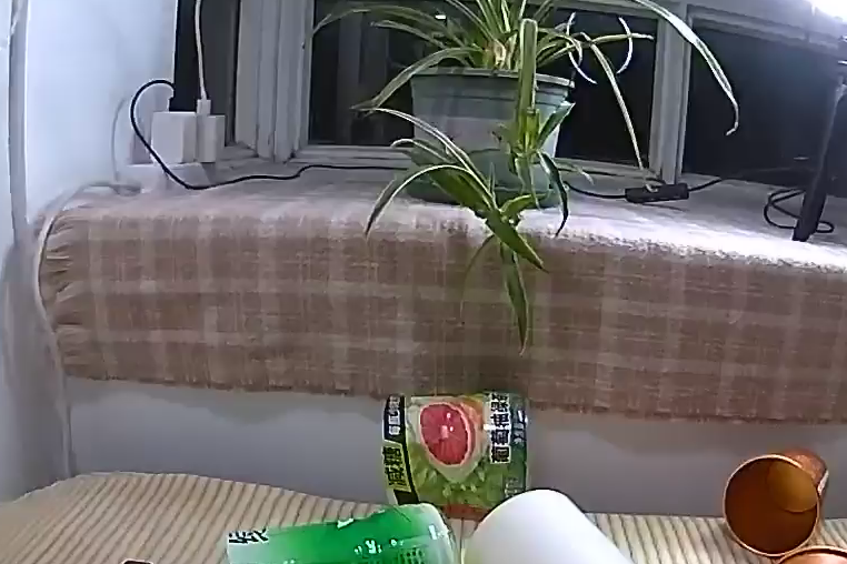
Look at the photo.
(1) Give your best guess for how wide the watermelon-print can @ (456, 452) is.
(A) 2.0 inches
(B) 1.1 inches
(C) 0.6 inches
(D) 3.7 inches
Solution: D
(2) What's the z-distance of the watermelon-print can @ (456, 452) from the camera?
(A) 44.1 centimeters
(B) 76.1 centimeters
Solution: A
